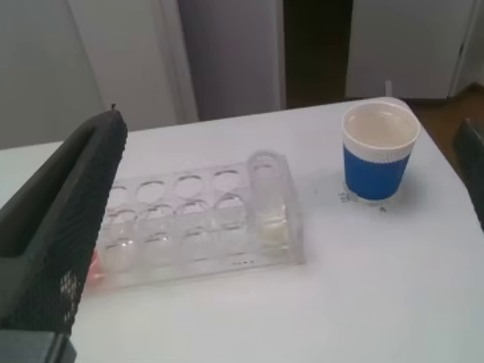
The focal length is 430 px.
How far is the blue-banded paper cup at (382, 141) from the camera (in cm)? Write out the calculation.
True size: about 10.5 cm
Edges: (382, 100), (382, 200)
Size in pixels = 200 - 100 = 100 px
Depth = focal length * true size / size in pixels = 430 * 10.5 / 100 = 45.1 cm
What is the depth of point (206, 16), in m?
1.25
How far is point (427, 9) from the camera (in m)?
1.45
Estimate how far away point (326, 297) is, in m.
0.39
